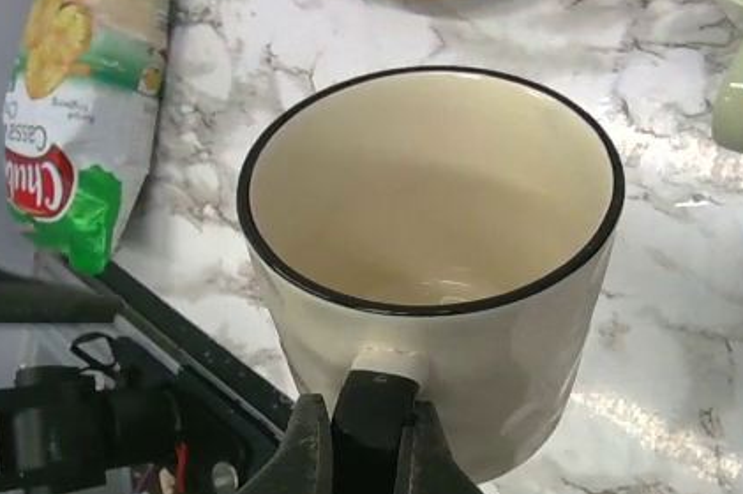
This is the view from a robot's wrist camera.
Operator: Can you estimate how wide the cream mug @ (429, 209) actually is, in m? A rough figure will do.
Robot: Approx. 0.08 m.
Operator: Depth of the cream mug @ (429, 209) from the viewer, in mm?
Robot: Approx. 204 mm.
